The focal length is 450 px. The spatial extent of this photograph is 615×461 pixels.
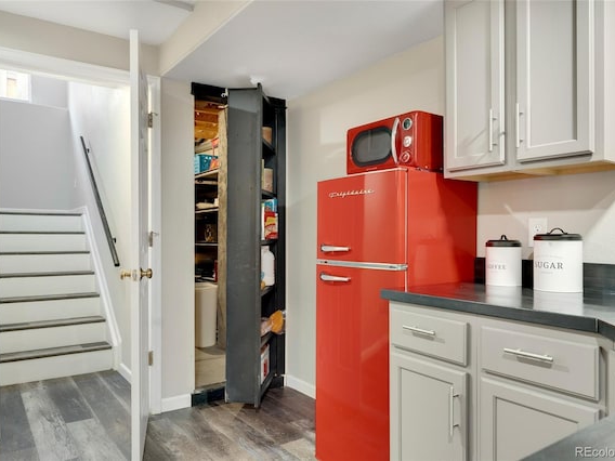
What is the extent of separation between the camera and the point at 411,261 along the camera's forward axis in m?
1.97

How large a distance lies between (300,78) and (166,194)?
119 centimetres

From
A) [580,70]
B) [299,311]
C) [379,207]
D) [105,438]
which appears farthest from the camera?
[299,311]

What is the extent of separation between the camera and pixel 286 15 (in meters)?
2.06

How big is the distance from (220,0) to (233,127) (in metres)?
0.93

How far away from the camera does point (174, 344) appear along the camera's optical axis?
3.03 metres

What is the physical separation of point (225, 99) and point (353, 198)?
153 centimetres

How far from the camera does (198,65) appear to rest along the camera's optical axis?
2716 mm

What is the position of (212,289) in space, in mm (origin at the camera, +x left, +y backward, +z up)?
(860, -4023, -535)

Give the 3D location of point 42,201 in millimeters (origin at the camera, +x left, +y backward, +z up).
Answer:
(3415, -5680, 370)

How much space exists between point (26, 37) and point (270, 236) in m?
1.90

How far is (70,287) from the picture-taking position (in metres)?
4.30

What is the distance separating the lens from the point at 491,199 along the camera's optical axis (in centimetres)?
220

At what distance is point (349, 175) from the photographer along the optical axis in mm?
2247

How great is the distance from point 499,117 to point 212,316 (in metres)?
3.10

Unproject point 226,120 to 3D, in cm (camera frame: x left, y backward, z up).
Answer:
(57, -314, 78)

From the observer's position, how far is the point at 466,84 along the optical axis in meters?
1.93

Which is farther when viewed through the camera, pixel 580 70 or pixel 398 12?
pixel 398 12

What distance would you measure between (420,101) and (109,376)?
3.17 m

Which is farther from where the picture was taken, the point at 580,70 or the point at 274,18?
the point at 274,18

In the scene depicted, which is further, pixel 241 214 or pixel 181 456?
pixel 241 214

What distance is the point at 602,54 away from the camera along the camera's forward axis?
4.97 ft

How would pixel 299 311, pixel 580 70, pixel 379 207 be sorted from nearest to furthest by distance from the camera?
pixel 580 70 < pixel 379 207 < pixel 299 311
